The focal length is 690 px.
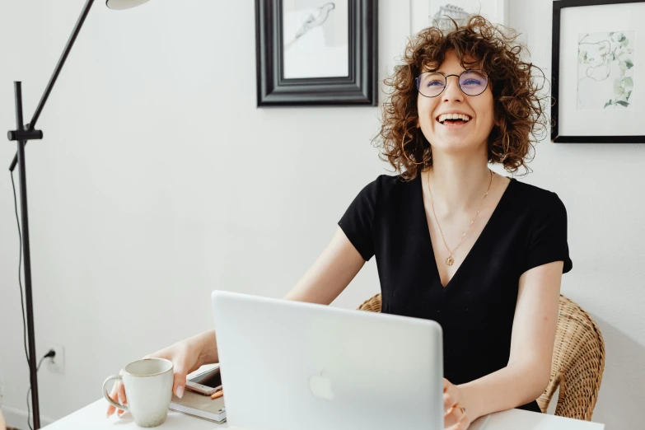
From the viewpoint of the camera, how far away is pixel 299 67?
202cm

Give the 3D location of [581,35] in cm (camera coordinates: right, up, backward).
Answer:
(63, 43, -167)

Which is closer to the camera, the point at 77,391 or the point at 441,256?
the point at 441,256

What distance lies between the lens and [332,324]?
86 cm

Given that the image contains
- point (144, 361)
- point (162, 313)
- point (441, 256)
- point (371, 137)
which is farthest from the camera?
point (162, 313)

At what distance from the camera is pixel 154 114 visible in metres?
2.29

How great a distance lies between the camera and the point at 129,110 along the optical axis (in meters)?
2.33

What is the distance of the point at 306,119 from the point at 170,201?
587mm

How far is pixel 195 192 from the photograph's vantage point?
89.0 inches

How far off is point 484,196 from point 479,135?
137mm

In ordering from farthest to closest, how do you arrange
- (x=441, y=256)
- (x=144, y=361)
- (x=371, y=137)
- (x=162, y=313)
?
1. (x=162, y=313)
2. (x=371, y=137)
3. (x=441, y=256)
4. (x=144, y=361)

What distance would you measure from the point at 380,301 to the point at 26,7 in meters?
1.68

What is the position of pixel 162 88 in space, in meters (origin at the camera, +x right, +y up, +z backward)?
(-0.52, 0.41, -2.26)

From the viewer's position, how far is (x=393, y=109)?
5.40ft

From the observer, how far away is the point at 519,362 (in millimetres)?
1259

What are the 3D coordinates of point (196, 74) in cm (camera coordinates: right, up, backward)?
(-40, 45, -220)

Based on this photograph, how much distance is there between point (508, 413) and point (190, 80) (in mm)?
1506

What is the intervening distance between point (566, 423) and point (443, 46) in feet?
2.65

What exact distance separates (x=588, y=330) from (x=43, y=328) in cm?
200

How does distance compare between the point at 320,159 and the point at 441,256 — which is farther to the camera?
the point at 320,159

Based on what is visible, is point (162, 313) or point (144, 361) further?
point (162, 313)

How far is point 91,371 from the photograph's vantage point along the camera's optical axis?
2.55 metres

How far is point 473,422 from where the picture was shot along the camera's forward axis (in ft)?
3.53
